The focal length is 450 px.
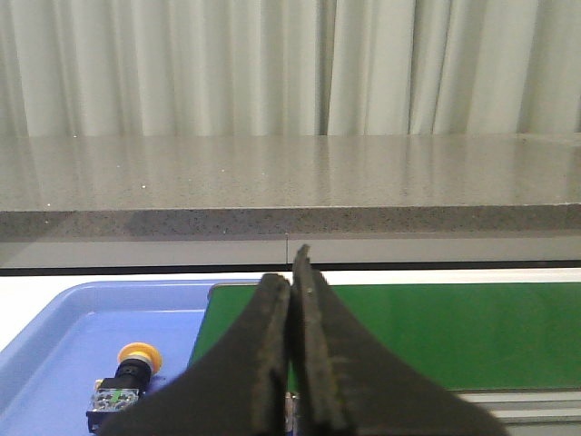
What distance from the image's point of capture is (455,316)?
388 mm

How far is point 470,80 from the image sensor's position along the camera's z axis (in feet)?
3.81

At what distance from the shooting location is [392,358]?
71 mm

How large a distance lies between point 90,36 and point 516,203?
38.88 inches

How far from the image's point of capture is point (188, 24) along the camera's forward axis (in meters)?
1.08

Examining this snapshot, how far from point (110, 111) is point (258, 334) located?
1173 millimetres

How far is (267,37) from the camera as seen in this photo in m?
1.09

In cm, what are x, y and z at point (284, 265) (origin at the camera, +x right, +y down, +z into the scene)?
(-0.9, 9.2, 62.8)

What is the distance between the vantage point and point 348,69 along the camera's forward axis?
3.694 ft

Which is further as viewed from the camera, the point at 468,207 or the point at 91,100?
the point at 91,100

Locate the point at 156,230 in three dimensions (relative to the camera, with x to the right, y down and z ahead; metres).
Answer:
(-0.178, 0.040, 0.595)

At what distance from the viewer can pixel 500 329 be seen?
36.9cm

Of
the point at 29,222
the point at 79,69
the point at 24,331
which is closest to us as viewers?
the point at 24,331

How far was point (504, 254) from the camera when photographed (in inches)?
24.63

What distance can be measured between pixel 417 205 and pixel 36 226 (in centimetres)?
50.0

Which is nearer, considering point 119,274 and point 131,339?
point 131,339

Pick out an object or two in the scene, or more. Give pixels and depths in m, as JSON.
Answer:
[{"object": "blue tray", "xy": [54, 336], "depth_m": 0.455}, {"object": "button", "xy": [127, 376], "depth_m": 0.371}, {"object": "green belt", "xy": [436, 331], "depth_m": 0.368}]

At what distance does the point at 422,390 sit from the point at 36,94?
125.0cm
